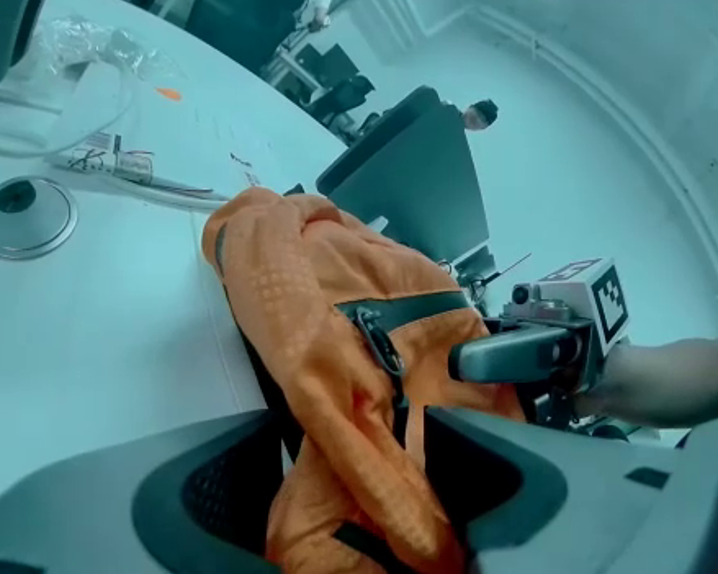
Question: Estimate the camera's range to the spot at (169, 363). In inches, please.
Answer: Around 4.6 inches.

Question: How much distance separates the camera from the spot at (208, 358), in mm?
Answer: Depth: 136 millimetres.

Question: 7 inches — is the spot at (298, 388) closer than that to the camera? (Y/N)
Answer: Y

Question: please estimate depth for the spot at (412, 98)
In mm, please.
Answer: 291 millimetres.

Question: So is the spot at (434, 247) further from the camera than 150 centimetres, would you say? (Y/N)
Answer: N

